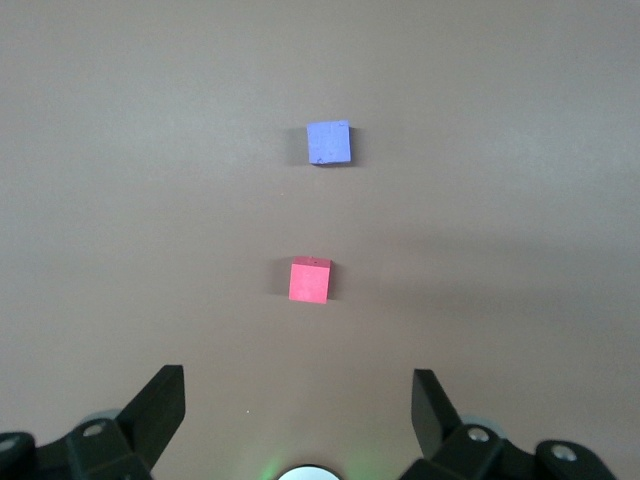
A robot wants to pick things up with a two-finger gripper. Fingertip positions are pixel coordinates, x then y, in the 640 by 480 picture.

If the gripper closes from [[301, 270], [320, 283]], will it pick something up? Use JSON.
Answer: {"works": false, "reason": "too_narrow"}

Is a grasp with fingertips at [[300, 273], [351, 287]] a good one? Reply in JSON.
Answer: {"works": false, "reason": "finger_hits_object"}

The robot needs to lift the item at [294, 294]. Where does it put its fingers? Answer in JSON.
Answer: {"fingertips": [[286, 275], [334, 280]]}

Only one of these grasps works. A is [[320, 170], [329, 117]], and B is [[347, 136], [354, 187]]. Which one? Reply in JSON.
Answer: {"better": "A", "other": "finger_hits_object"}

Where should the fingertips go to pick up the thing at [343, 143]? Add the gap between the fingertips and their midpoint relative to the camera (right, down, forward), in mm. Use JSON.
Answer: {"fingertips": [[303, 146], [355, 142]], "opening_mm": 81, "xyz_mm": [10, -156, 603]}

